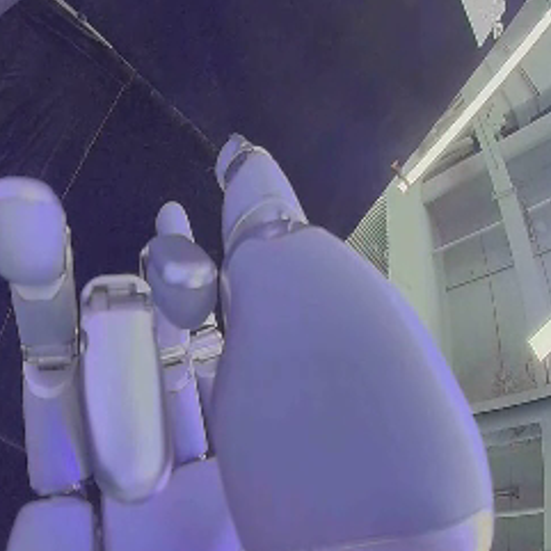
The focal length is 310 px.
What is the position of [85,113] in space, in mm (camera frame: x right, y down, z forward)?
(-501, -345, 679)

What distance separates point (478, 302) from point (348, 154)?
222.5cm

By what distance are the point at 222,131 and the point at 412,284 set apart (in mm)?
1917

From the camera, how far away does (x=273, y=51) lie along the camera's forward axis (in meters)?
0.862

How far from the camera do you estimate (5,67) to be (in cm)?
52.0

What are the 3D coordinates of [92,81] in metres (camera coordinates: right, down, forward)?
(-0.500, -0.428, 0.691)

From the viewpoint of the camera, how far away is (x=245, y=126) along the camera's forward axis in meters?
0.972

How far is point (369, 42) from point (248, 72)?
1.370 feet

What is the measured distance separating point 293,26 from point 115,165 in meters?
0.625

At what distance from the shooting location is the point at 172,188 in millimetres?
841

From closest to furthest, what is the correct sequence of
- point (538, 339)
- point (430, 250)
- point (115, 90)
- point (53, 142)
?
point (53, 142), point (115, 90), point (538, 339), point (430, 250)

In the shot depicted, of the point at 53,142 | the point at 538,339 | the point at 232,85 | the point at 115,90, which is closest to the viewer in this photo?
the point at 53,142

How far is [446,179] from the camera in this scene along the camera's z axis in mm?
2825

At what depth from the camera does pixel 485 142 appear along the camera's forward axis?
7.866ft

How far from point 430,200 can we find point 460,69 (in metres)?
2.117

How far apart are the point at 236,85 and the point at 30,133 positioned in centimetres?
60.8

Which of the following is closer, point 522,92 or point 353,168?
point 353,168

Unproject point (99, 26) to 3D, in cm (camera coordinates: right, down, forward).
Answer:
(-50.7, -58.2, 69.2)

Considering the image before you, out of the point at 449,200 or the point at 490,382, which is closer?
the point at 490,382

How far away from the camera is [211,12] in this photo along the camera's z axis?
0.760 m

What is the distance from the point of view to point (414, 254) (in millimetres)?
2481

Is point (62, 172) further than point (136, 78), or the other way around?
point (136, 78)

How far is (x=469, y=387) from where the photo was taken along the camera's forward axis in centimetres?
228.2
